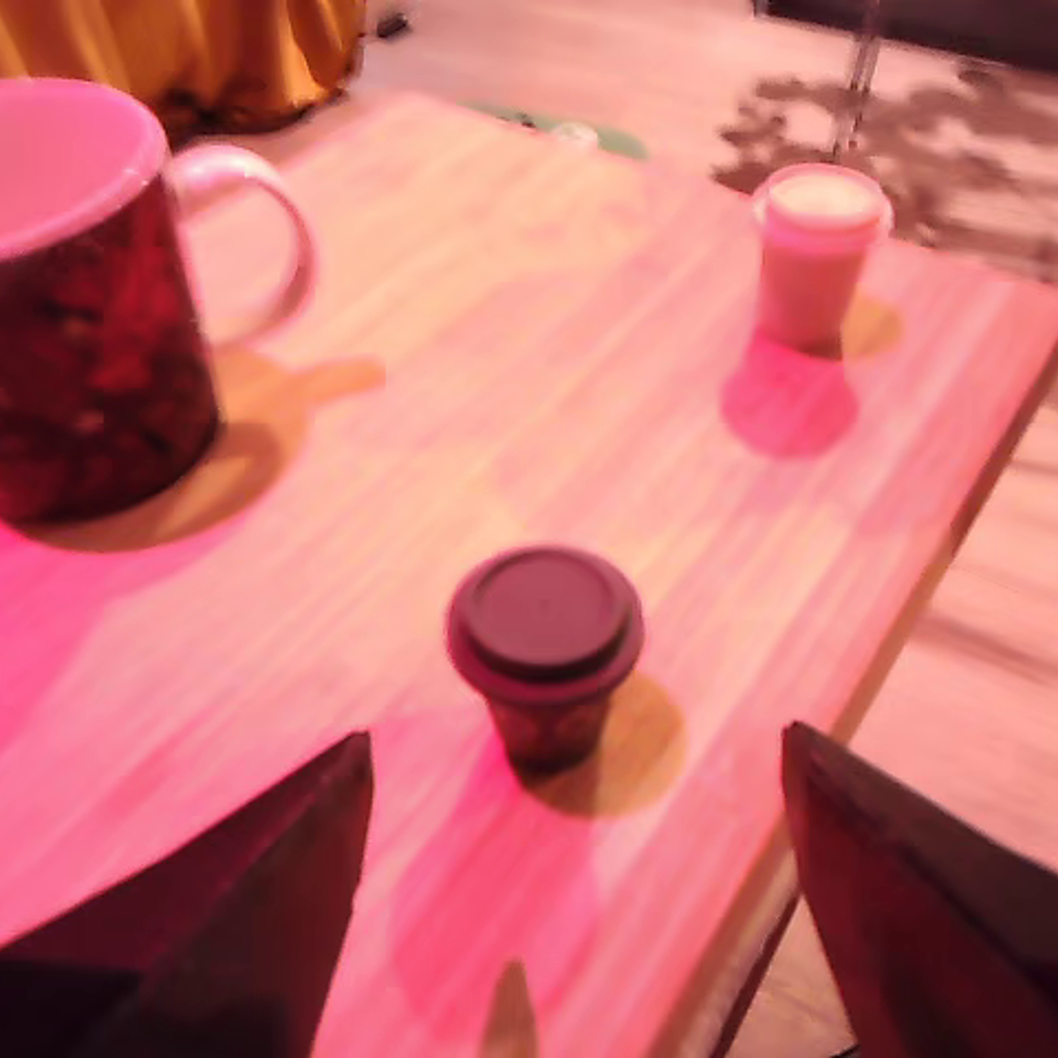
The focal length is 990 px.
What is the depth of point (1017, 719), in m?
1.044
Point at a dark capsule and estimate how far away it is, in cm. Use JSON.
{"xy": [545, 649], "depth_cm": 17.1}
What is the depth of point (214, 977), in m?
0.083
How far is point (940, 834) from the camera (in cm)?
9.5
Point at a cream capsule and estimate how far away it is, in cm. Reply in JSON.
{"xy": [823, 252], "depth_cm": 26.2}
